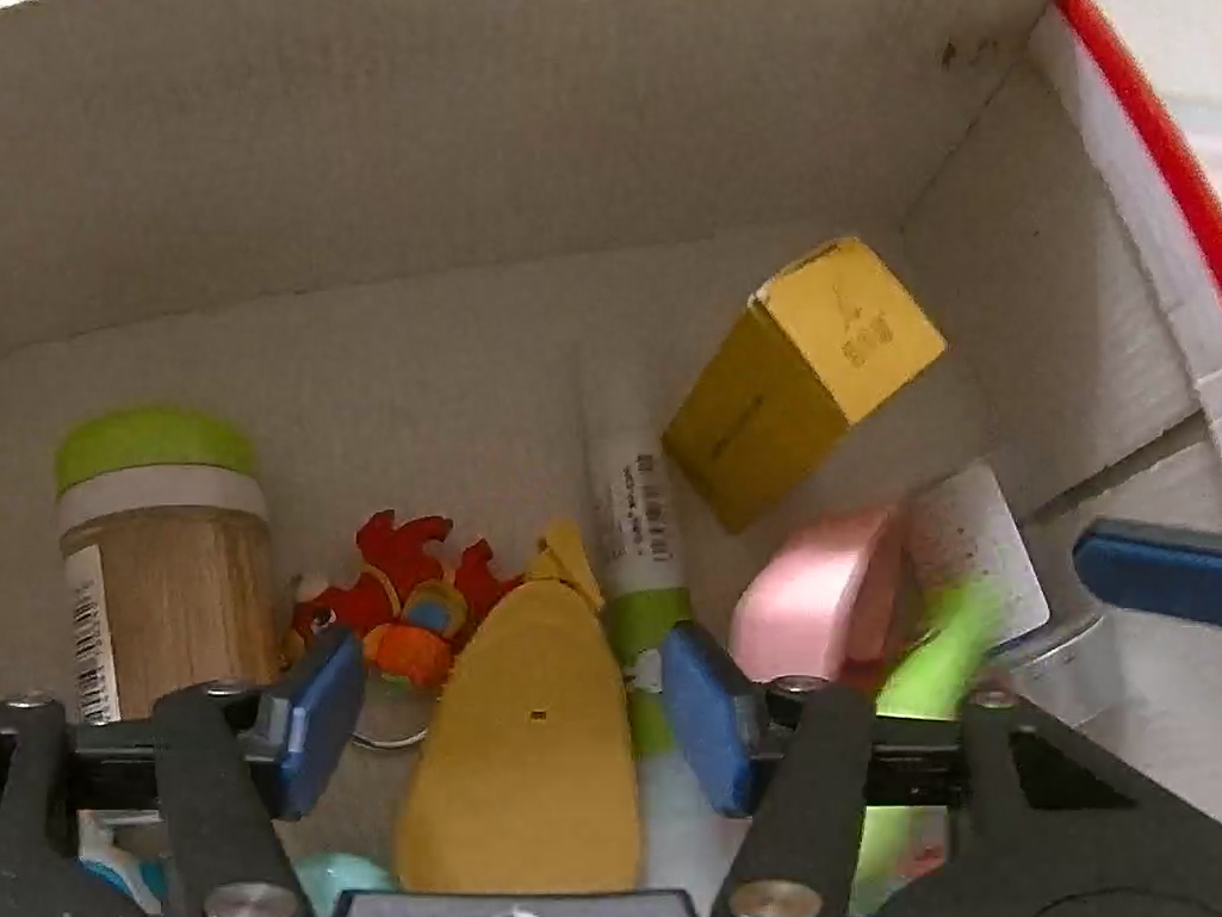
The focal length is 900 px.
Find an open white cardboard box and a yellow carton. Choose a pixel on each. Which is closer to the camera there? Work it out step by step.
Open white cardboard box: pixel (404, 112), depth ~ 17.5 cm
Yellow carton: pixel (810, 375), depth ~ 15.1 cm
Depths: 15.1 < 17.5
Closer: yellow carton
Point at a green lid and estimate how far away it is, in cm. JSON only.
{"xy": [154, 440], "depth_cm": 16.4}
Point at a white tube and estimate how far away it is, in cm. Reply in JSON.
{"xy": [637, 518], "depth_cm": 19.6}
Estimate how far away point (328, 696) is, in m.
0.12
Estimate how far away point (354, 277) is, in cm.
22.2
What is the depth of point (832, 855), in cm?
6.5
